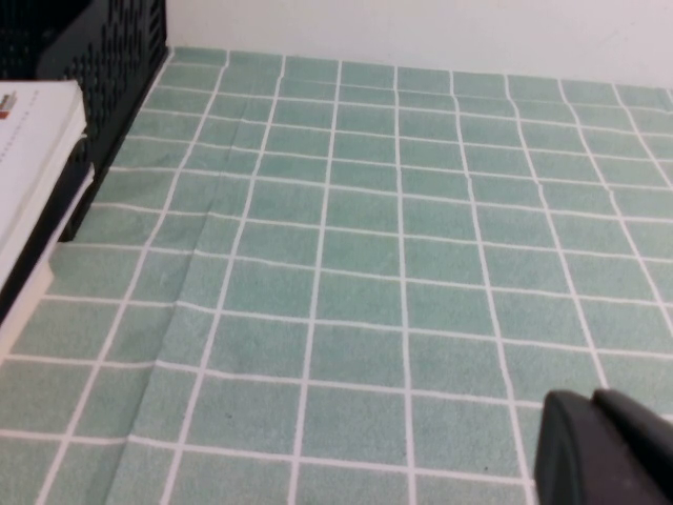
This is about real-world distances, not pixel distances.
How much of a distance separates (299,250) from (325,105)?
0.553 feet

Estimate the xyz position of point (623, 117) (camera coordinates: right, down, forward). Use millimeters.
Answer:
(235, -114, 512)

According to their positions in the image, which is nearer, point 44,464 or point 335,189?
point 44,464

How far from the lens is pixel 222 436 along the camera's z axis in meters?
0.268

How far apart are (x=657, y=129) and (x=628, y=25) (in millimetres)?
88

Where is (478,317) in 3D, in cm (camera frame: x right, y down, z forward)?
(7.9, 3.0, 33.5)

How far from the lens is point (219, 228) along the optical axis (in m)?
0.367

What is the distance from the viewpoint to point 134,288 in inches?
12.81

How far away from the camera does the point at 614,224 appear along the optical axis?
407 mm

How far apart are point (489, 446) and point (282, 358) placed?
101 millimetres

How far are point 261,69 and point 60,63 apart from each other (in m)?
0.227

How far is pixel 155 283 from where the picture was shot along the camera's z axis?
1.081 feet

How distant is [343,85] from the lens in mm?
510

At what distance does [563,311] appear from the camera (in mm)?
344

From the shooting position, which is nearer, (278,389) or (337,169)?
(278,389)

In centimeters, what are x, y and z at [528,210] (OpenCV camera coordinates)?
(12.8, -3.2, 40.8)

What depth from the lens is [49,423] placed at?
0.264 metres

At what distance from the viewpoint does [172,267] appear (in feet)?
1.114

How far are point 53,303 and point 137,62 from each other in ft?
0.687

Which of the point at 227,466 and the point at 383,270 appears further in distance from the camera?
the point at 383,270

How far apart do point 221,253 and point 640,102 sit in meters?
0.388
